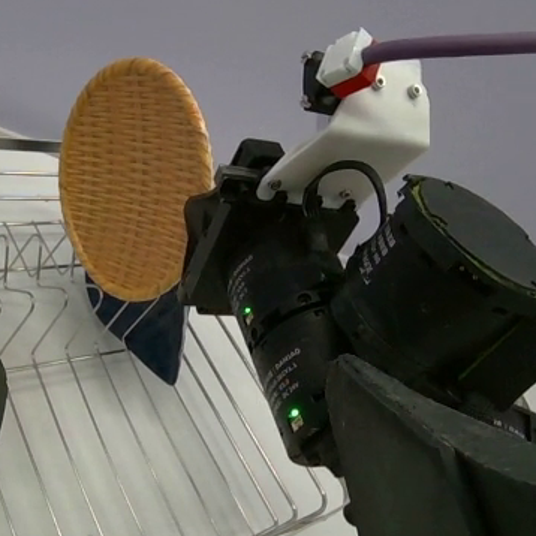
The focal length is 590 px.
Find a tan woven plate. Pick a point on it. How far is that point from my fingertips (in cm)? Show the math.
Where the fingertips would meet: at (165, 367), depth ≈ 14.9 cm
Tan woven plate: at (135, 151), depth ≈ 43.0 cm
Forward = object depth - fingertip depth = 43.0 - 14.9 = 28.1 cm
Right of the fingertips ≈ -3.3 cm
Down from the fingertips ≈ -12.7 cm
Straight-line distance = sqrt(forward^2 + right^2 + down^2) = sqrt(28.1^2 + (-3.3)^2 + (-12.7)^2) = 31.0 cm
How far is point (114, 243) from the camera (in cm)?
45.4
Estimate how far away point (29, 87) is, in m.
0.700
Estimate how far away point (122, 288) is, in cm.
45.0
